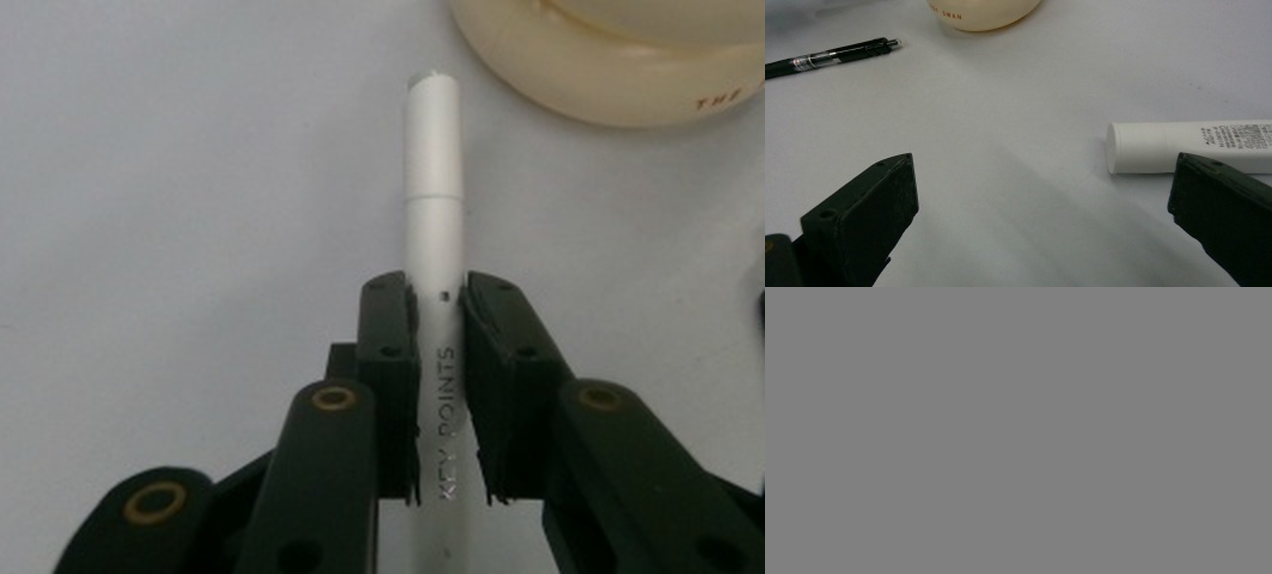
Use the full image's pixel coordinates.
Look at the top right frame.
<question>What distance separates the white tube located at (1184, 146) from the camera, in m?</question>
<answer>0.111 m</answer>
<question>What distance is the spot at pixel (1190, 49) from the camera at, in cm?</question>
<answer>16.5 cm</answer>
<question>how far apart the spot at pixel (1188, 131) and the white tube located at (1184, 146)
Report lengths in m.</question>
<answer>0.008 m</answer>
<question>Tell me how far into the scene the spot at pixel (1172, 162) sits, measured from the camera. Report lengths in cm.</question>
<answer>11.4 cm</answer>
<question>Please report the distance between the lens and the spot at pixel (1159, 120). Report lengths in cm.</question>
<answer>14.3 cm</answer>
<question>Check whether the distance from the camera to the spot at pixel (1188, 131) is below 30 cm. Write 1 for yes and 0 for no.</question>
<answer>1</answer>
